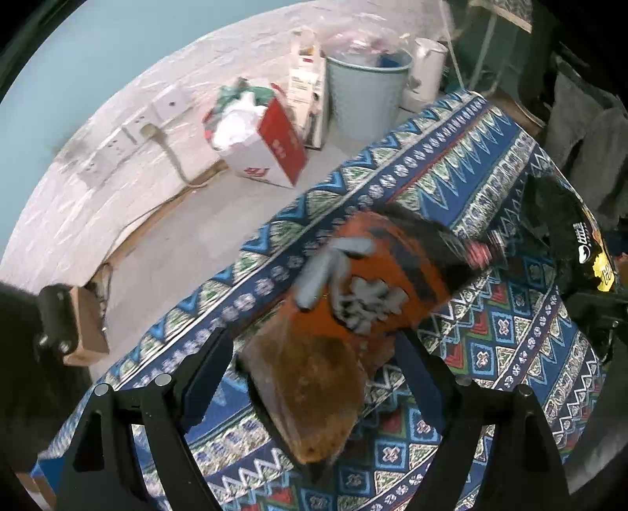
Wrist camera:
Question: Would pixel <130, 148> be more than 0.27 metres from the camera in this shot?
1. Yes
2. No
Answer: 1

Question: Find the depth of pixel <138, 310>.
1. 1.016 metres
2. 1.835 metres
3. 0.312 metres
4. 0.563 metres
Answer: 4

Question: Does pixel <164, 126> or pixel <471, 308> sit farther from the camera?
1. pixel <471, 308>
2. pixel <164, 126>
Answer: 2

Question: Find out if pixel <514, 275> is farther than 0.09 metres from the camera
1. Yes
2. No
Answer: 1

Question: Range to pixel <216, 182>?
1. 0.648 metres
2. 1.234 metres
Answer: 1

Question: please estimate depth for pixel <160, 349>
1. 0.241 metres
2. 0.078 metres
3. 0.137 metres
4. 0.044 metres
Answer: 3

